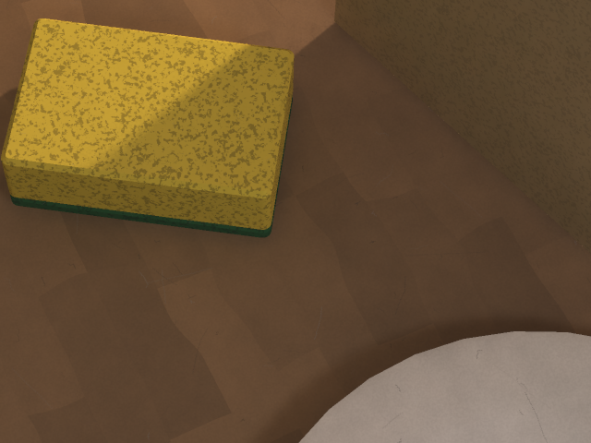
[request] Length of the straight line joining point (223,149) and the sponge @ (150,127)?
[reply] about 1.2 in
[request] How much distance separates the camera from point (556,68)?
[reply] about 25.2 in
[request] Work out how far the sponge @ (150,127) is from the camera's viewpoint.
[reply] about 27.3 in
